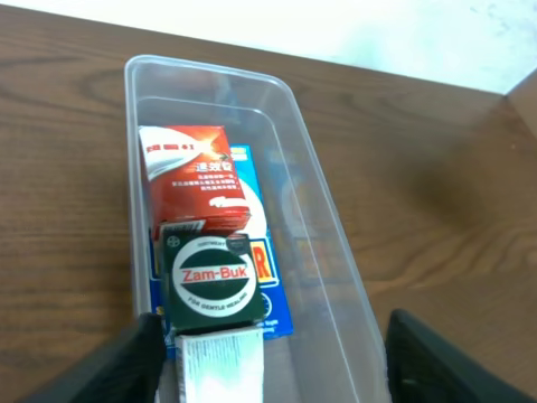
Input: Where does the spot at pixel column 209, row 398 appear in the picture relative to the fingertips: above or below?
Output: below
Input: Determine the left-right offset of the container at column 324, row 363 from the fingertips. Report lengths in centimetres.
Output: right: 4.0 centimetres
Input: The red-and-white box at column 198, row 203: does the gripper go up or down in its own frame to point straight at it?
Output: down
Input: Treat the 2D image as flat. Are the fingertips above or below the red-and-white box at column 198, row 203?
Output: below
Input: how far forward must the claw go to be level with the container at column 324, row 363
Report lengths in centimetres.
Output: 10.2 centimetres
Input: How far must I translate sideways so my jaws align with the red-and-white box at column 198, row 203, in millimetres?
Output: left: 46 millimetres
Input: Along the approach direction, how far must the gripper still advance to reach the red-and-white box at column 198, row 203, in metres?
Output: 0.152 metres
